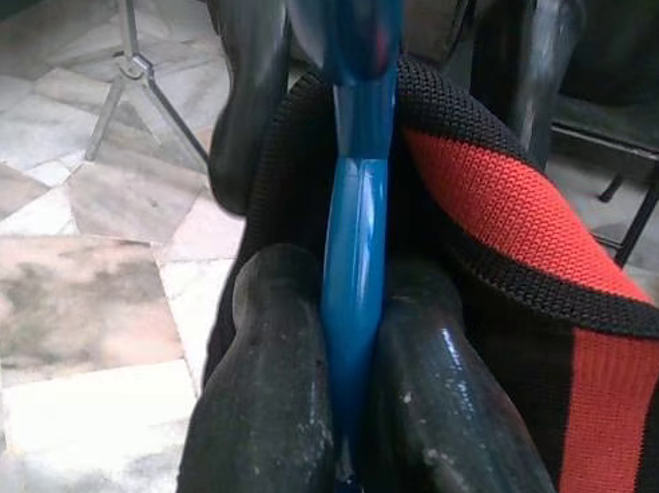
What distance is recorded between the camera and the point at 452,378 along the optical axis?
64 mm

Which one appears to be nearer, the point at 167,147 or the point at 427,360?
the point at 427,360

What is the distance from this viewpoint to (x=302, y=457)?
0.056m

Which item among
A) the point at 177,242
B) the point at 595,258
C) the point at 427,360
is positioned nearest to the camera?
the point at 427,360

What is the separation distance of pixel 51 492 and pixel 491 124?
2.874 feet

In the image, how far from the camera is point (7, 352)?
886 mm

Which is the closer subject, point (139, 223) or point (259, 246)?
point (259, 246)

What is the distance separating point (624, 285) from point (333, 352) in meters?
0.050

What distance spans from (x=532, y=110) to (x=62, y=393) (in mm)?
915

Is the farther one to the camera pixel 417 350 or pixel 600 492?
pixel 600 492

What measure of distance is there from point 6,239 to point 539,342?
1182mm

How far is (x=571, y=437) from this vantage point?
0.307 feet

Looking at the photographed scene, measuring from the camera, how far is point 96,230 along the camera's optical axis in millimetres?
1085

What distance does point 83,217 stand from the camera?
1104mm

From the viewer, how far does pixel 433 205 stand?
9.7 centimetres

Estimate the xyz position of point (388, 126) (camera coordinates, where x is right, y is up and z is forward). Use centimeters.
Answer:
(0.9, 1.8, 8.2)

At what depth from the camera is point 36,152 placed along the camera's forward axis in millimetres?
1225

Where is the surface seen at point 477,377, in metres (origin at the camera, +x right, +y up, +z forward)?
(0.018, -0.016, 0.066)

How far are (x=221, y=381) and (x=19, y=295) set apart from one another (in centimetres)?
106.7

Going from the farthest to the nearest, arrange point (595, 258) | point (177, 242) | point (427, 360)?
point (177, 242) → point (595, 258) → point (427, 360)

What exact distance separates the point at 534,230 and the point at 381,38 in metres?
0.041

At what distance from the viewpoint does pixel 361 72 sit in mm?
72

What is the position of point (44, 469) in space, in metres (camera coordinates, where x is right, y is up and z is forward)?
(-0.428, -0.336, 0.771)
